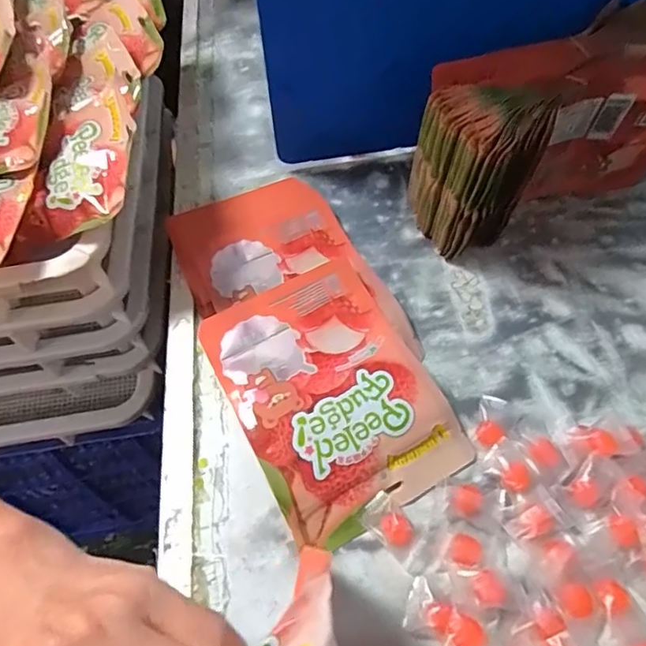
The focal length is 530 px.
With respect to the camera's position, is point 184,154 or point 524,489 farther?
point 184,154

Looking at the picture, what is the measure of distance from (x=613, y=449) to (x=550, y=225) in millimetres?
255

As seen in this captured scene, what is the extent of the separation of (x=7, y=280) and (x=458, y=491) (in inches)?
15.88

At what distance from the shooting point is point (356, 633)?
37.5 centimetres

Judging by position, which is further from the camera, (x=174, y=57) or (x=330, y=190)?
(x=174, y=57)

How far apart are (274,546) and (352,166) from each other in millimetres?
427

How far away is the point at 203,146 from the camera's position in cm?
66.2

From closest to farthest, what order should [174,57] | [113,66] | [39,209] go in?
1. [39,209]
2. [113,66]
3. [174,57]

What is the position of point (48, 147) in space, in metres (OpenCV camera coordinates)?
(-0.260, -0.167, 0.490)

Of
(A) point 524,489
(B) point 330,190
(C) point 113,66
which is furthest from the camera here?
(B) point 330,190

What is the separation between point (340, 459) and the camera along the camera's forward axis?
16.70 inches

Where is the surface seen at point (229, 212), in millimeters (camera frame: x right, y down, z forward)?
(-105, -124, 584)

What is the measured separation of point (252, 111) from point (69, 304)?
0.363m

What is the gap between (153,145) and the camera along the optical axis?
0.727 metres

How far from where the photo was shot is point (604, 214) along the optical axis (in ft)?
1.890

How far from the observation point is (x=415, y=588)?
388 millimetres

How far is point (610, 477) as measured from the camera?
1.350 feet

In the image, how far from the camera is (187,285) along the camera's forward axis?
21.32 inches

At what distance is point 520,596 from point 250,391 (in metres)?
0.245

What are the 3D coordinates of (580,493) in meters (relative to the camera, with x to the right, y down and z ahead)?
(0.194, 0.127, 0.412)

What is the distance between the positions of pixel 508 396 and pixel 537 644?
0.179 m

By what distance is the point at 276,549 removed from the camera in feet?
1.354

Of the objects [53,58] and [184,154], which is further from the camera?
[184,154]
